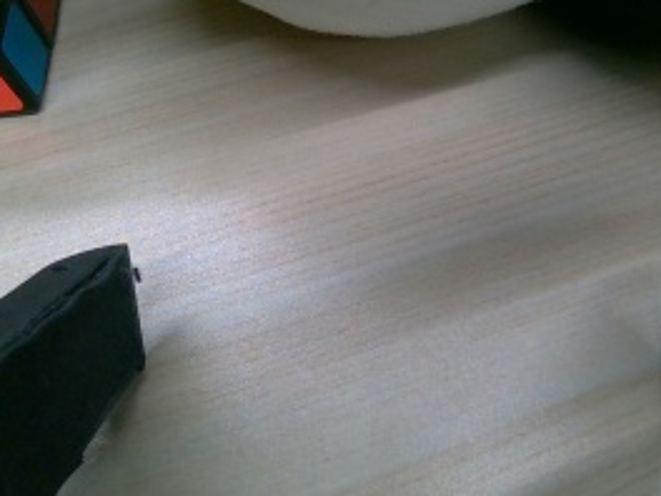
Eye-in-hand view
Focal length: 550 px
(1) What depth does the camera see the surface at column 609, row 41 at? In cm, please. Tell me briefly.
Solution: 12.7 centimeters, roughly.
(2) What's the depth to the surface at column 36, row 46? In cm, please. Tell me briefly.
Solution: Roughly 12.3 centimeters from the viewpoint.
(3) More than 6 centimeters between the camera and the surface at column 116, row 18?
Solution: yes
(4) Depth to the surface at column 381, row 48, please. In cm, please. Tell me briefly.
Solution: I'd say 12.9 centimeters.
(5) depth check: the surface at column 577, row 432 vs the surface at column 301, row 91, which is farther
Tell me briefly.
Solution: The surface at column 301, row 91 is farther.
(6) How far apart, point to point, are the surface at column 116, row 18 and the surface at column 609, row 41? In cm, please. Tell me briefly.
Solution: Just about 12.1 centimeters.
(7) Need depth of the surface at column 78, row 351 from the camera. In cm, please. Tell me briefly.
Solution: Depth: 7.0 centimeters.
